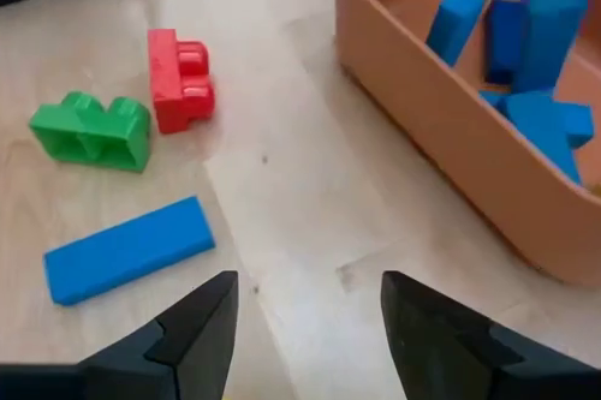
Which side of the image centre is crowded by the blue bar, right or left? left
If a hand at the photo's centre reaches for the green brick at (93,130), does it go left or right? left
